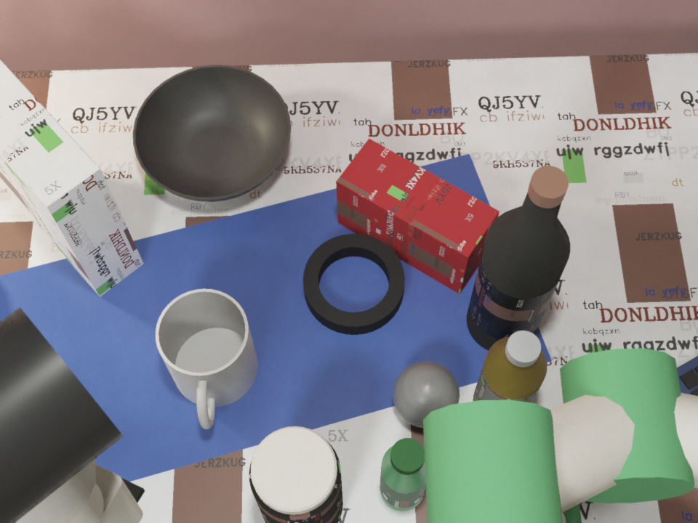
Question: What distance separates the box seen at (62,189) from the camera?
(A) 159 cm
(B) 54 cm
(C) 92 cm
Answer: C

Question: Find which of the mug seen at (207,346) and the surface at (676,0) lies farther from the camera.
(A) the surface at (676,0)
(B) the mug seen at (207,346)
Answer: A

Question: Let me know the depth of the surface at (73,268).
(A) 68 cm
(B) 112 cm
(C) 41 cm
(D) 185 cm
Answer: B

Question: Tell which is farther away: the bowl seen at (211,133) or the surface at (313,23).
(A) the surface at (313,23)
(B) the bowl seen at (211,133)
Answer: A

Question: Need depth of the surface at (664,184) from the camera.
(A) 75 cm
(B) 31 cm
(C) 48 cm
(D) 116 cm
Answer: D

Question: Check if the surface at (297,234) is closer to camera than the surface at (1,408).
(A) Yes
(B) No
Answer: B

